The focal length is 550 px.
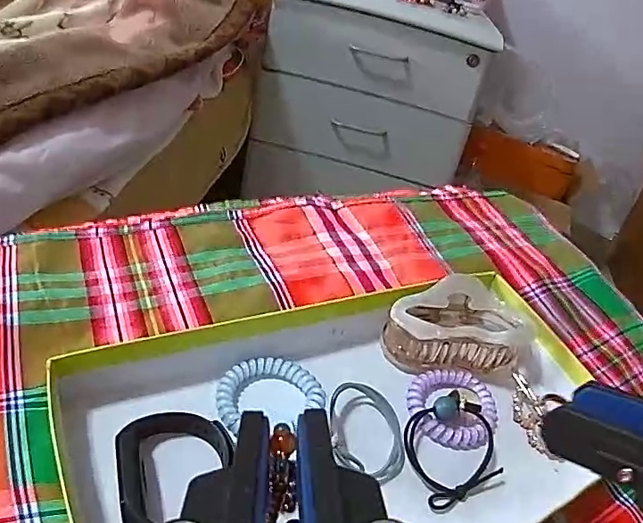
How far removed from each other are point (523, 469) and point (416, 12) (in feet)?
2.570

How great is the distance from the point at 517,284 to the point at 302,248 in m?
0.168

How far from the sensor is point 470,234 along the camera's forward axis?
17.35 inches

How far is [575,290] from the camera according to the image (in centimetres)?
41.5

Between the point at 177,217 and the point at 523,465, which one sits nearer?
the point at 523,465

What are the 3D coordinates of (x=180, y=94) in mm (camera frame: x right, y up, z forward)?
(-183, 222, 684)

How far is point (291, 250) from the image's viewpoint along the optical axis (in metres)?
0.370

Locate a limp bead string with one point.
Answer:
(280,475)

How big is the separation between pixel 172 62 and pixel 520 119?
32.28 inches

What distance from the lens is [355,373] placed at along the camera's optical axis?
300 millimetres

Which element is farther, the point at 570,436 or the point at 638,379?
the point at 638,379

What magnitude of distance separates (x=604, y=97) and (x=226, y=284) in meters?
1.300

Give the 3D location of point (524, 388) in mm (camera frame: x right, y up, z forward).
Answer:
(123, -75, 309)

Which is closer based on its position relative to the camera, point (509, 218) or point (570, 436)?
point (570, 436)

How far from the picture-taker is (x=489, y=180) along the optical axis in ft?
3.917

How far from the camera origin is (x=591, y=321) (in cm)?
38.7

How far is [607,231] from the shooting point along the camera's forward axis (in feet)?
4.783

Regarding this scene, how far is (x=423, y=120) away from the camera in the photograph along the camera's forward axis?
3.053 feet
